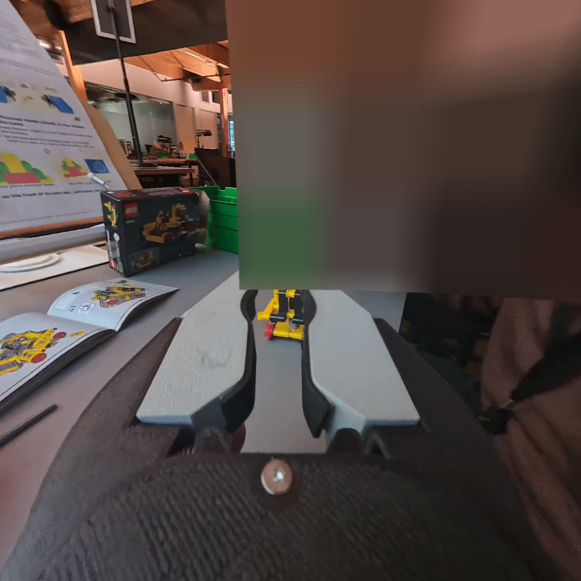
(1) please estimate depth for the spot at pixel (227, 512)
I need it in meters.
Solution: About 0.045 meters.
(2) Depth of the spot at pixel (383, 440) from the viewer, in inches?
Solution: About 2.4 inches.
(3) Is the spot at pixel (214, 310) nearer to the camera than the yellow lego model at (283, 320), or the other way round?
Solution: The spot at pixel (214, 310).
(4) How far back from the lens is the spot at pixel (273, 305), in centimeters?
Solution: About 27.5 centimeters.
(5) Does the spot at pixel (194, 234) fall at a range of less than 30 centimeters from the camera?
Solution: No.
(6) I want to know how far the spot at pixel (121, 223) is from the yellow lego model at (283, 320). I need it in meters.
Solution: About 0.281 meters.
